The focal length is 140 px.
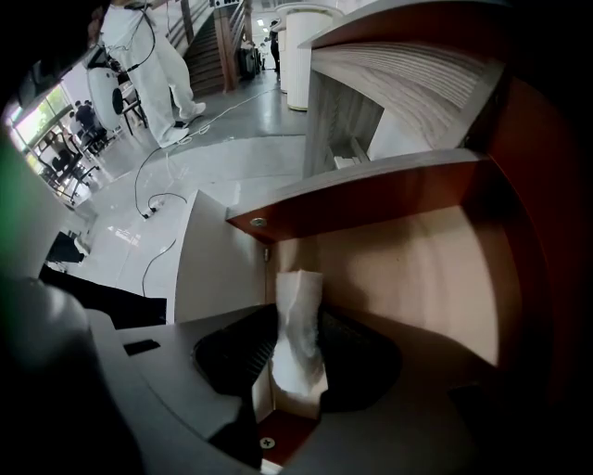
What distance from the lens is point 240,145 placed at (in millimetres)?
629

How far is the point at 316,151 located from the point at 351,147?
6.79 inches

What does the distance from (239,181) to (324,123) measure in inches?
23.40

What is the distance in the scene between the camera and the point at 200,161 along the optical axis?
2.198 ft

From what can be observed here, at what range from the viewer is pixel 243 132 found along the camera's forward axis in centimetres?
65.0

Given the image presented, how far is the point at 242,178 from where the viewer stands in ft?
2.631

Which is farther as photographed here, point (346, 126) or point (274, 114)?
point (274, 114)

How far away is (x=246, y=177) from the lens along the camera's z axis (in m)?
0.799

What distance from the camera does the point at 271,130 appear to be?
2.156ft

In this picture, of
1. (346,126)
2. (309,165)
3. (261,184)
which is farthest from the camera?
(261,184)

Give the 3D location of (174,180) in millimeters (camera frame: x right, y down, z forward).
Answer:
(-848, -376, 737)

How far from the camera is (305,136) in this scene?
62.5cm

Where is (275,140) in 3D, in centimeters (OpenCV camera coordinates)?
(-11.4, -48.4, 63.0)

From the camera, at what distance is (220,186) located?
798mm

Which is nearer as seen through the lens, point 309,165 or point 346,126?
point 346,126

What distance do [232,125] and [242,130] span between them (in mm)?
131

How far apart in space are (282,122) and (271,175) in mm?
336

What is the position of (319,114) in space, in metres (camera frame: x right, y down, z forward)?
(0.090, -0.511, 0.480)

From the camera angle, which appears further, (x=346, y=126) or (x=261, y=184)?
(x=261, y=184)

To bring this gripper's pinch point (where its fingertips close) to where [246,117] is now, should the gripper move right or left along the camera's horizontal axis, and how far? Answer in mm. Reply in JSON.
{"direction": "left", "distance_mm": 341}

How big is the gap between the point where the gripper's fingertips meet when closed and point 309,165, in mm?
727

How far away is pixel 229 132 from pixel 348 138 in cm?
66.4

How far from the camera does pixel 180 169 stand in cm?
68.0

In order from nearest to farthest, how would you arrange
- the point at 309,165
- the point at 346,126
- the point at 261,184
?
1. the point at 346,126
2. the point at 309,165
3. the point at 261,184

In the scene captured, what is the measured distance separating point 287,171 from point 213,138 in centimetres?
47.8

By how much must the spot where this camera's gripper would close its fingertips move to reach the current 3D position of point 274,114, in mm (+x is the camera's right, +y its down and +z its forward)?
(-152, -874, 663)
